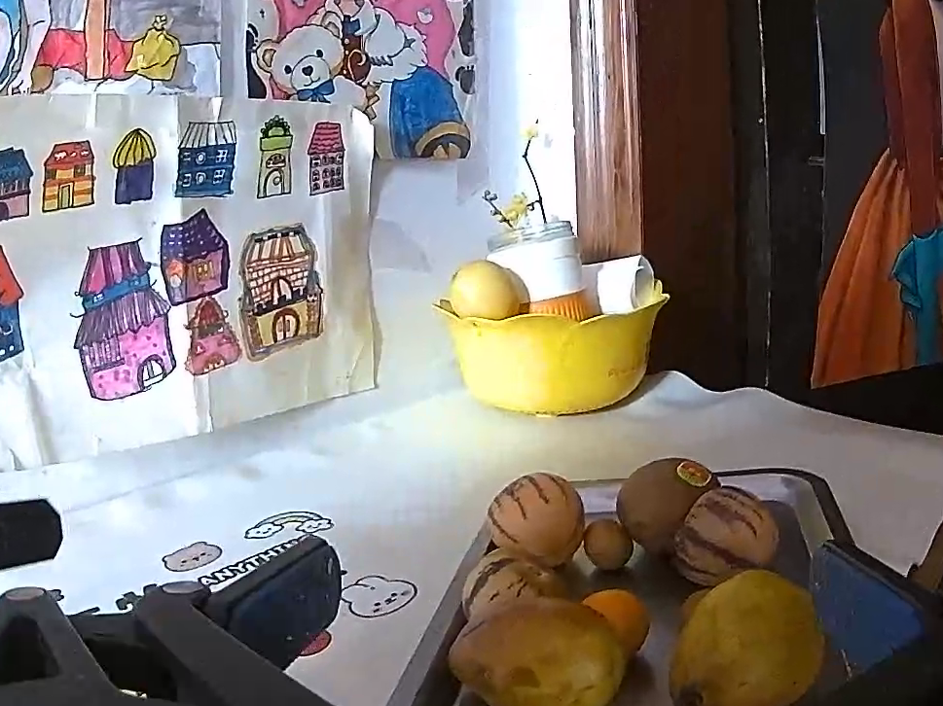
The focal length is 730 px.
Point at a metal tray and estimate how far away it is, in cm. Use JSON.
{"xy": [800, 491], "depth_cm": 42.5}
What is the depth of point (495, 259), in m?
0.611
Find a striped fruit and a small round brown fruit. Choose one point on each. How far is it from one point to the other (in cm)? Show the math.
Striped fruit: pixel (534, 515), depth: about 37.2 cm
Small round brown fruit: pixel (605, 542), depth: about 37.7 cm
Offset across the image: about 4.0 cm
Depth offset = 37.7 - 37.2 = 0.5 cm
Distance = sqrt(offset across the image^2 + depth offset^2) = sqrt(4.0^2 + 0.5^2) = 4.0 cm
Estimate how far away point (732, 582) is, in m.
0.263
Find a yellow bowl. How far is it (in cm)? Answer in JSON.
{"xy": [556, 363], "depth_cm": 59.2}
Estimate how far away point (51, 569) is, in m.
0.355
